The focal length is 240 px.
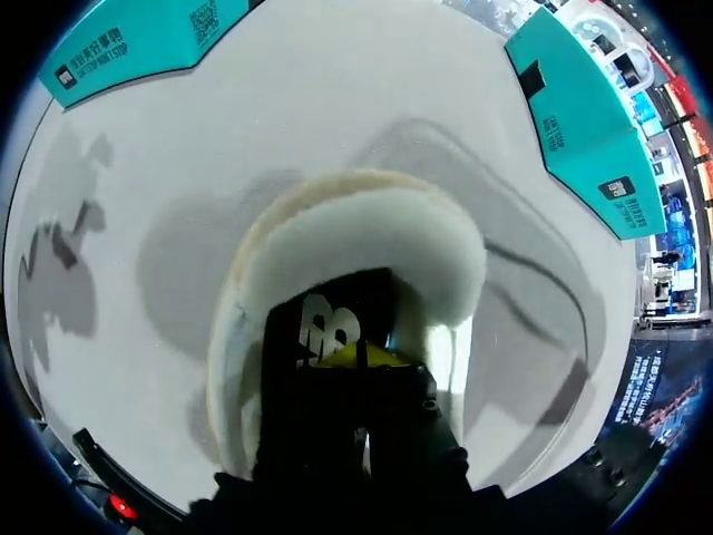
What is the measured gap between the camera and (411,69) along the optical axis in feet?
0.576

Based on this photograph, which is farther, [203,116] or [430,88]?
[430,88]

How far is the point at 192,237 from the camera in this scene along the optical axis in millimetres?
126

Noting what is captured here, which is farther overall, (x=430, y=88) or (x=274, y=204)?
(x=430, y=88)

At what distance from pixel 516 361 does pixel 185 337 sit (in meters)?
0.269

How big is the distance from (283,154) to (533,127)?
11.89 inches

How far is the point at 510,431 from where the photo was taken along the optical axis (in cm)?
16.4

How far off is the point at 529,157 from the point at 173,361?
0.380m

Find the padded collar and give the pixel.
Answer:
(368, 239)

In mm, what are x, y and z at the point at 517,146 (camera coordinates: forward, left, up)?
(195, -173, 121)

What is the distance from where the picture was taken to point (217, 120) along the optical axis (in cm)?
13.4

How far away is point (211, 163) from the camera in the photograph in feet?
0.432

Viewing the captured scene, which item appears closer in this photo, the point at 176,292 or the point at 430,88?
the point at 176,292

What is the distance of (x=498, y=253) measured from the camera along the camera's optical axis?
172 millimetres

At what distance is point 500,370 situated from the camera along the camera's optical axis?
164 millimetres

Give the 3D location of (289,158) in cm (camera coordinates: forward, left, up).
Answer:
(14.3, 4.7, 6.6)

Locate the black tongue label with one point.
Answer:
[331,323]

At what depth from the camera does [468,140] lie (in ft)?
0.582
